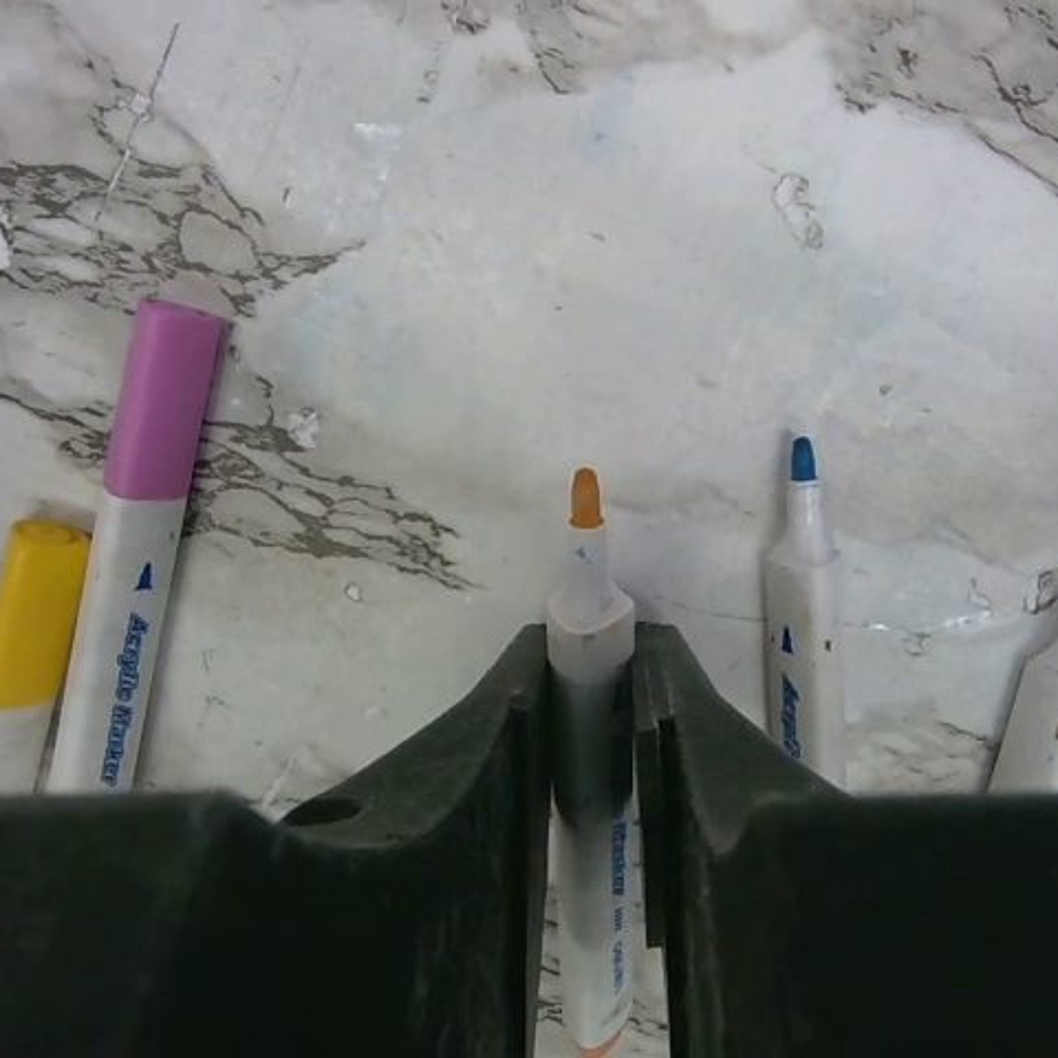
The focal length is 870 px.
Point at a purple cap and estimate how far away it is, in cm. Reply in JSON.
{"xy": [175, 347], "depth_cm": 13.1}
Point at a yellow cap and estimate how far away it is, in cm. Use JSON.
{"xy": [23, 662], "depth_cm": 14.2}
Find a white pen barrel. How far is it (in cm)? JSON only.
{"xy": [135, 530], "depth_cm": 13.6}
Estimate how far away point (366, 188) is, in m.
0.135
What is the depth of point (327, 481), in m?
0.145
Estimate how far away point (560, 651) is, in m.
0.125
